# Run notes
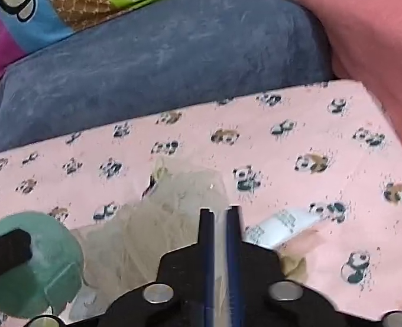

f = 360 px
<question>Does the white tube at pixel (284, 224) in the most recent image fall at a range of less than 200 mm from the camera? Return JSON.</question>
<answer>{"answer": false}</answer>
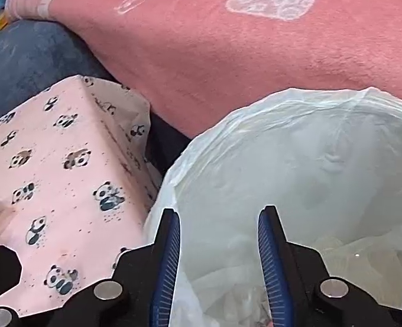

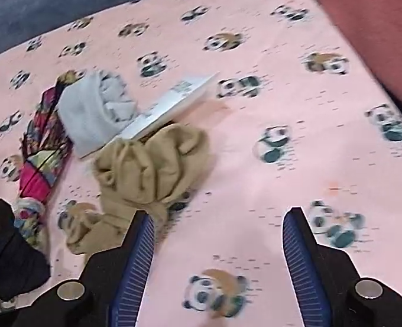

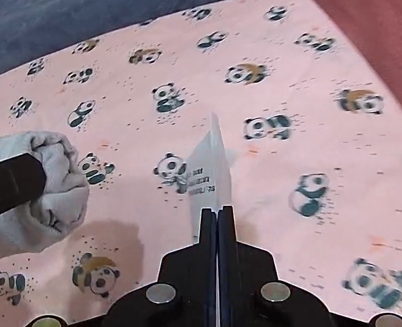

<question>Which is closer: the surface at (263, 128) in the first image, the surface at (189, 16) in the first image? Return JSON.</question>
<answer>{"answer": "surface at (263, 128) in the first image"}</answer>
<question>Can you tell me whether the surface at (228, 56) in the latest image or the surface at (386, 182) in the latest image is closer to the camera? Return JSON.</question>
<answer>{"answer": "surface at (386, 182) in the latest image"}</answer>
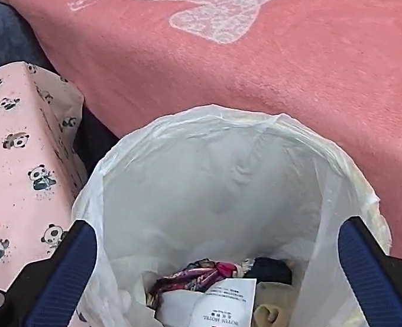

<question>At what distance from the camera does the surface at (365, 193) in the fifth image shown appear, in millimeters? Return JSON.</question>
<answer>{"answer_mm": 283}</answer>
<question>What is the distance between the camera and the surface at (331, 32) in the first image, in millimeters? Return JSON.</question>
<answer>{"answer_mm": 652}</answer>
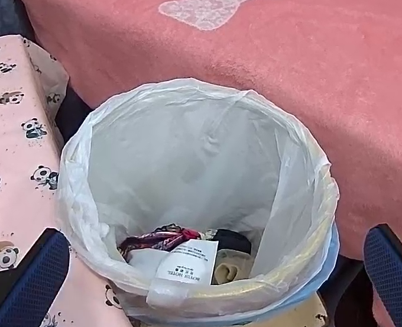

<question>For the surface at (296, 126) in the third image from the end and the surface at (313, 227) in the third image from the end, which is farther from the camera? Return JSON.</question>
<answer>{"answer": "surface at (296, 126) in the third image from the end"}</answer>
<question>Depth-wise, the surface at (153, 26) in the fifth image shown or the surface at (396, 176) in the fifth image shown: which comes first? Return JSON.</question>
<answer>{"answer": "surface at (396, 176) in the fifth image shown"}</answer>
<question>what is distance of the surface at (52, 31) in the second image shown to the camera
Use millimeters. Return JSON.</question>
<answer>{"answer_mm": 767}</answer>
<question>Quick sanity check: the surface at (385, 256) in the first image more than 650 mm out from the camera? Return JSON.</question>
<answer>{"answer": false}</answer>
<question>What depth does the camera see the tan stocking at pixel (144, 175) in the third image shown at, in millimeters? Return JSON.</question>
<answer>{"answer_mm": 211}</answer>
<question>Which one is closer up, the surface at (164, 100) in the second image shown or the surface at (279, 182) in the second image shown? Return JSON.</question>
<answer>{"answer": "surface at (279, 182) in the second image shown"}</answer>
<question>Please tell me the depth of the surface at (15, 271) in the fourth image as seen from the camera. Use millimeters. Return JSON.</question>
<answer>{"answer_mm": 241}</answer>
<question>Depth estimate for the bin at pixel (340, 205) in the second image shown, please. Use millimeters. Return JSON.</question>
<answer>{"answer_mm": 375}</answer>
